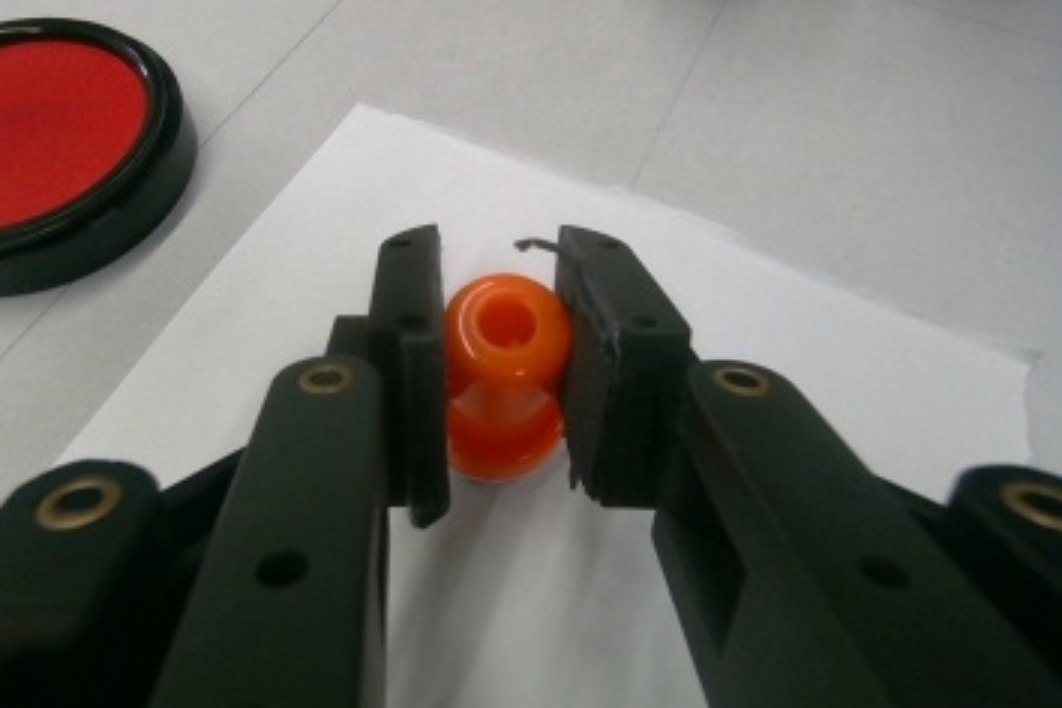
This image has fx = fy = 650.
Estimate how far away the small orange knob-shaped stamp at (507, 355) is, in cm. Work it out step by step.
Physical size ≈ 3.3 cm
Opposite edges: (507, 277), (507, 478)
Size in the image = 478 − 277 = 201 px
Distance from the camera = focal length × physical size / size in the image = 650 × 3.3 / 201 = 10.7 cm
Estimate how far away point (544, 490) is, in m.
0.108
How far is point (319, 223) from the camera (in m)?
0.138
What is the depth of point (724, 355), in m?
0.123
